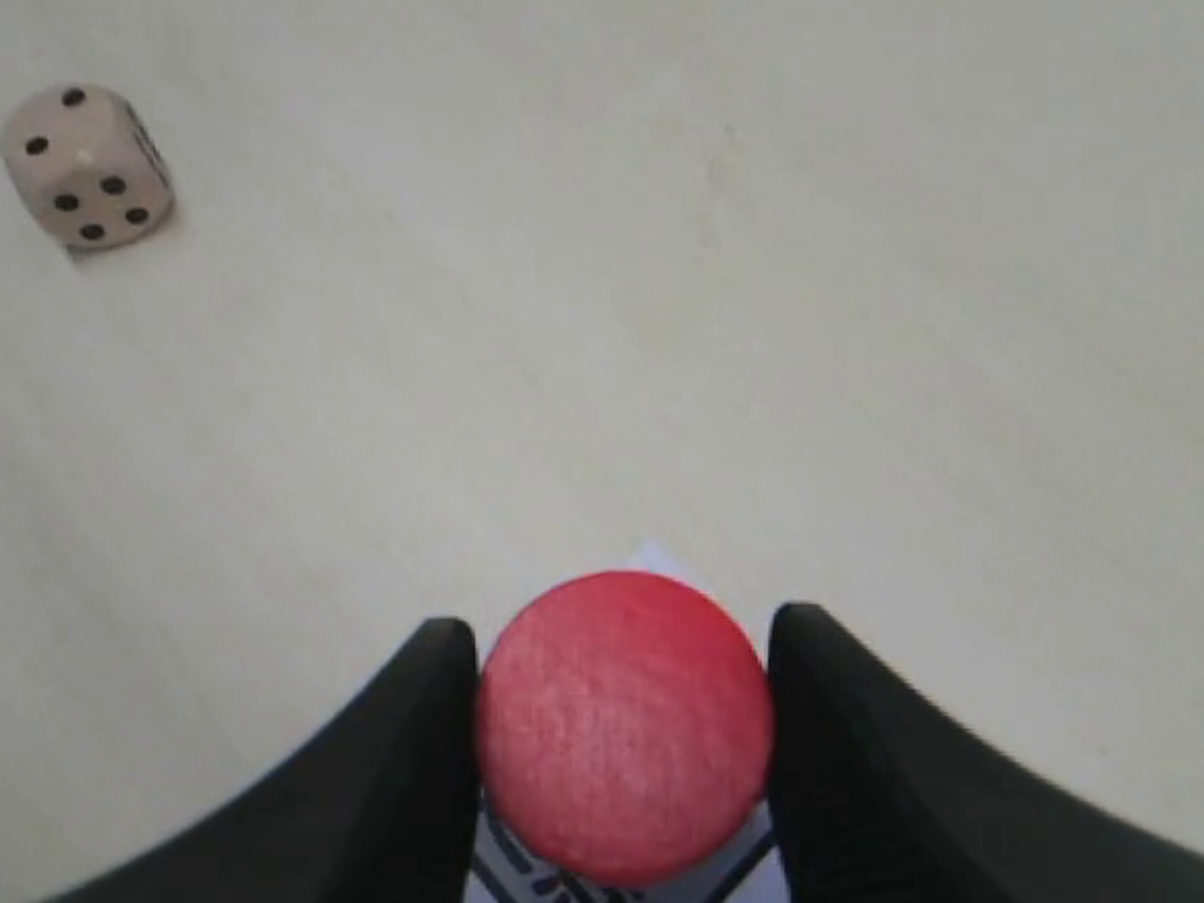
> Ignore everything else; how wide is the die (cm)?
About 3.4 centimeters
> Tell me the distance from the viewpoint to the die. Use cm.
About 24.8 centimeters
